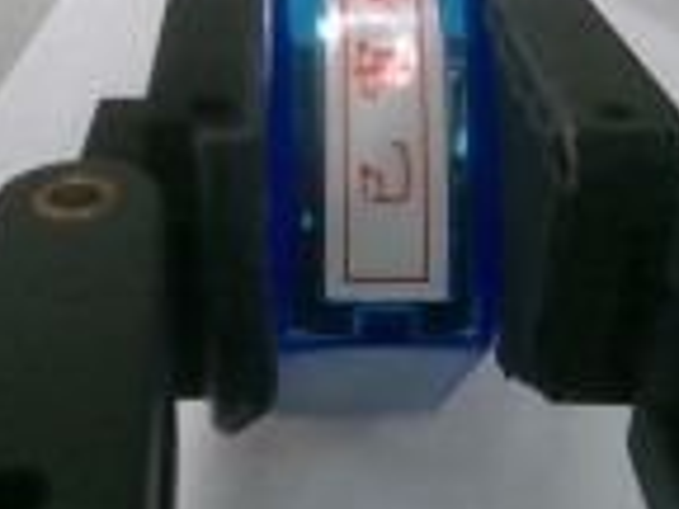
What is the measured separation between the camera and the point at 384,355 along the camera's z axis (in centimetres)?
9.4

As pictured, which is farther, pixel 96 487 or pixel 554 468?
pixel 554 468

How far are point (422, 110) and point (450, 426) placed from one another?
0.067 metres

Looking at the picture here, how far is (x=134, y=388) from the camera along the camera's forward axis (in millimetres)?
61

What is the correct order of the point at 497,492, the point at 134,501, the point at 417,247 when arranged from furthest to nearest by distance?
1. the point at 497,492
2. the point at 417,247
3. the point at 134,501

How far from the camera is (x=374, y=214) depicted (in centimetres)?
8.3

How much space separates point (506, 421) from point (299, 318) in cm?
5.9

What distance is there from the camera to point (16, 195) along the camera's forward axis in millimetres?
77

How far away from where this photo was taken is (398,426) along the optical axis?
0.138 m

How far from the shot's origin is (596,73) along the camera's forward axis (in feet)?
0.291

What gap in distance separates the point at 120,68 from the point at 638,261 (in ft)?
0.281

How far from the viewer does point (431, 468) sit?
13.7cm

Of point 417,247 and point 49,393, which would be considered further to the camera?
point 417,247

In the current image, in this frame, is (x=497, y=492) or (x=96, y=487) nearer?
(x=96, y=487)

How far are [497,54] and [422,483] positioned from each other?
0.210 ft

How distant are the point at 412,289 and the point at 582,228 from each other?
15mm

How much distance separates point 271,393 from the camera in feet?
0.307

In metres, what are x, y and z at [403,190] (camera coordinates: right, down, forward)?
(0.005, -0.005, 0.083)

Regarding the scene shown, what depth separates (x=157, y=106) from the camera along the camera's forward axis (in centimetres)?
8.3

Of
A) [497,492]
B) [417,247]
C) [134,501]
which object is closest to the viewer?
[134,501]

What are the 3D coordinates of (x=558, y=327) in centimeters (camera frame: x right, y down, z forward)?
(1.9, 0.6, 8.9)

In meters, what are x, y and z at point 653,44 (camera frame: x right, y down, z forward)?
(0.048, -0.033, 0.157)

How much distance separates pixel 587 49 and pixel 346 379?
0.039m
